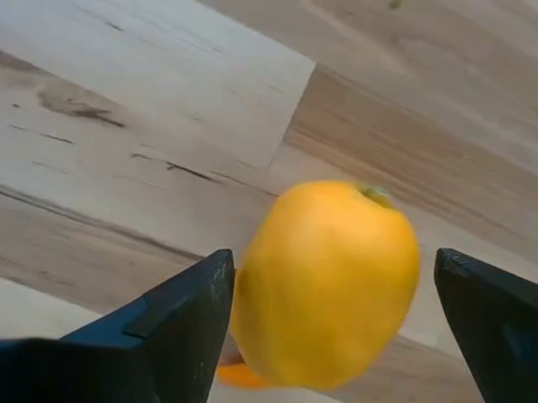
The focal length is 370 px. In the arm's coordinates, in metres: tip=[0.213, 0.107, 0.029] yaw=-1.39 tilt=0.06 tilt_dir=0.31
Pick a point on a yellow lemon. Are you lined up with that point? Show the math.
Yellow lemon: at (328, 281)
Where the gripper would land: (342, 264)
Gap right in the picture ≈ -0.005 m
Gap up in the picture ≈ 0.001 m
Picture right, in the arm's axes = (cos(yaw), sin(yaw)) = (cos(-1.39), sin(-1.39)) = (0.180, -0.984)
Picture up, in the arm's axes = (-sin(yaw), cos(yaw)) = (0.984, 0.180)
Move = gap right × picture right + gap up × picture up = -0.005 × (0.180, -0.984) + 0.001 × (0.984, 0.180) = (0.000, 0.005) m
Target = tip + move = (0.213, 0.107) + (0.000, 0.005) = (0.213, 0.112) m
Distance to move = √(0.000² + 0.005²) = 0.005 m
Lined up (within 0.02 m)? 0.005 < 0.02, so yes
